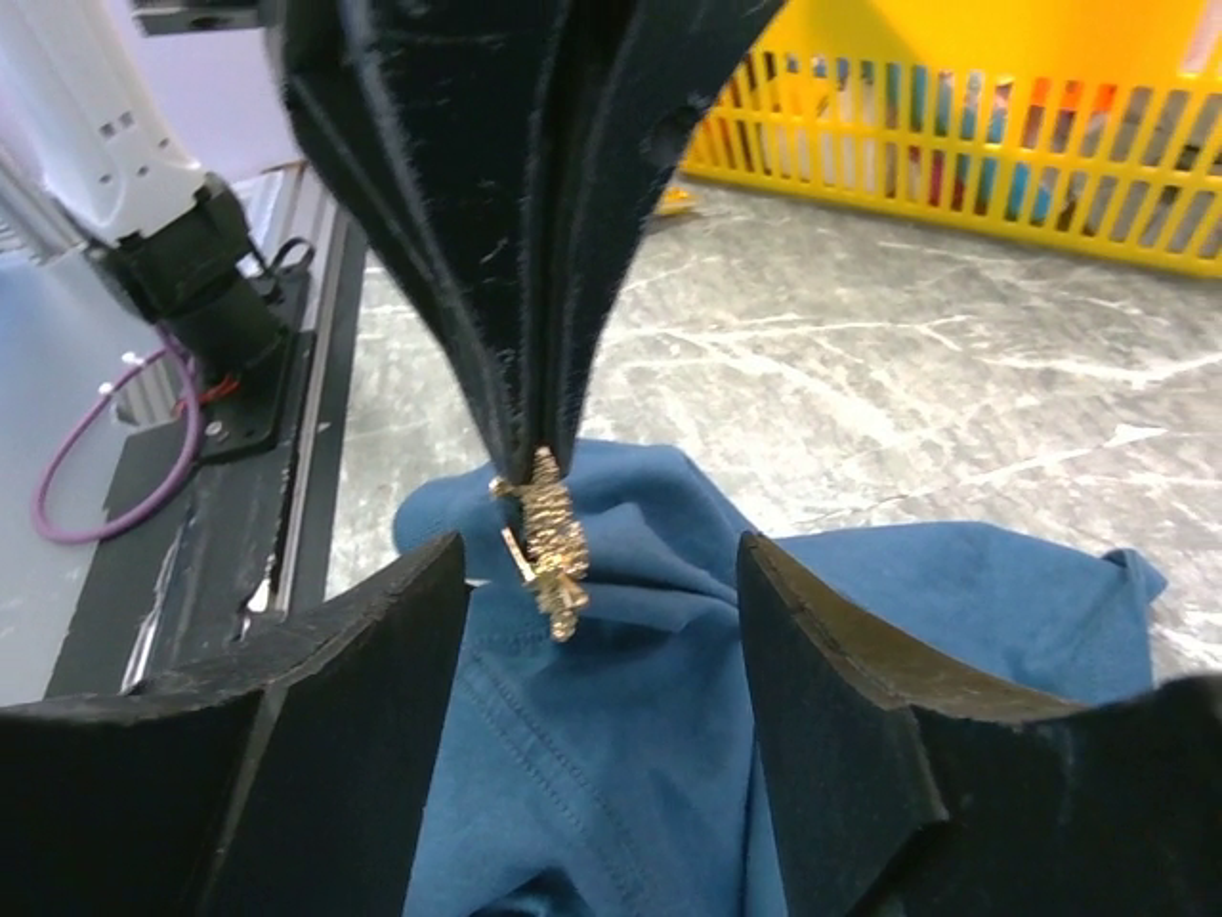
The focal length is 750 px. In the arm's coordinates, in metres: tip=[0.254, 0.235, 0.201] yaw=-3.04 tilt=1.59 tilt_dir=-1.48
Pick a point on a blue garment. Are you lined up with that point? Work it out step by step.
Blue garment: at (600, 784)
Where the gripper would land, going straight down: (598, 547)
Error right in the picture ≈ -0.013 m
Error up in the picture ≈ -0.026 m
Picture right, in the arm's axes = (cos(yaw), sin(yaw)) = (cos(-3.04), sin(-3.04)) = (-0.995, -0.101)
Picture up, in the arm's axes = (-sin(yaw), cos(yaw)) = (0.101, -0.995)
Move = error right × picture right + error up × picture up = -0.013 × (-0.995, -0.101) + (-0.026) × (0.101, -0.995) = (0.010, 0.027) m
Goal = tip + move = (0.254, 0.235) + (0.010, 0.027) = (0.264, 0.262) m
Distance to move = √(0.010² + 0.027²) = 0.029 m
Lined up (within 0.02 m)? 0.029 ≥ 0.02, so no
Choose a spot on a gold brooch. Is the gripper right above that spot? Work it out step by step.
Gold brooch: at (554, 562)
Where the gripper would land, going straight down: (598, 547)
Error right in the picture ≈ -0.007 m
Error up in the picture ≈ -0.007 m
Picture right, in the arm's axes = (cos(yaw), sin(yaw)) = (cos(-3.04), sin(-3.04)) = (-0.995, -0.101)
Picture up, in the arm's axes = (-sin(yaw), cos(yaw)) = (0.101, -0.995)
Move = error right × picture right + error up × picture up = -0.007 × (-0.995, -0.101) + (-0.007) × (0.101, -0.995) = (0.006, 0.008) m
Goal = tip + move = (0.254, 0.235) + (0.006, 0.008) = (0.260, 0.243) m
Distance to move = √(0.006² + 0.008²) = 0.010 m
Lined up (within 0.02 m)? 0.010 < 0.02, so yes
